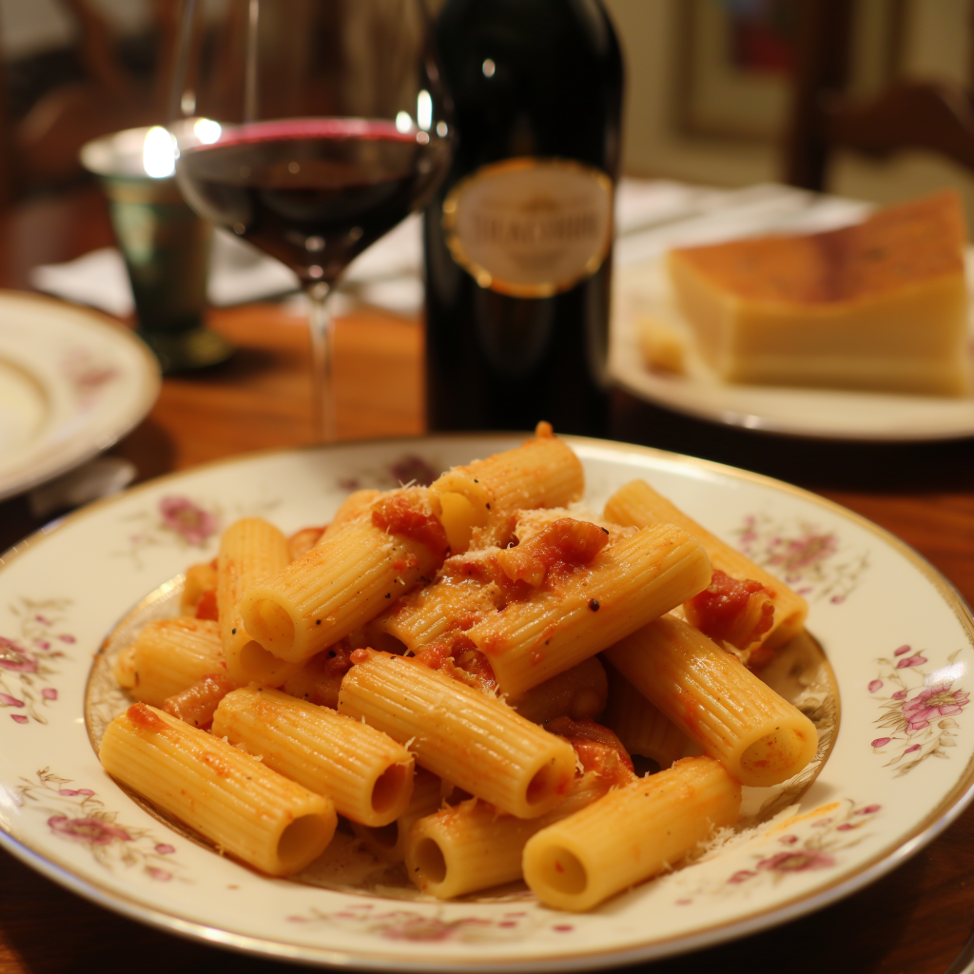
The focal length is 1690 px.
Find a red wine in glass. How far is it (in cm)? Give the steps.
Location: (313, 185)
Edges: (185, 193), (438, 179)
Size in the image = √((438 − 185)² + (193 − 179)²) = 253 px
True size ≈ 8.1 cm
Depth = focal length × true size ÷ size in the image = 1690 × 8.1 ÷ 253 = 54.1 cm
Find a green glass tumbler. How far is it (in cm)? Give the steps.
Location: (159, 249)
Edges: (120, 132), (198, 366)
Size in the image = √((198 − 120)² + (366 − 132)²) = 247 px
True size ≈ 10.2 cm
Depth = focal length × true size ÷ size in the image = 1690 × 10.2 ÷ 247 = 69.8 cm
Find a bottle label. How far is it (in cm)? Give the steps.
Location: (531, 224)
Edges: (445, 234), (611, 216)
Size in the image = √((611 − 445)² + (234 − 216)²) = 167 px
True size ≈ 5.5 cm
Depth = focal length × true size ÷ size in the image = 1690 × 5.5 ÷ 167 = 55.7 cm
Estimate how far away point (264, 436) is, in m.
0.640
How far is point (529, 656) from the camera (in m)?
0.408
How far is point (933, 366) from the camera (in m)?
0.651
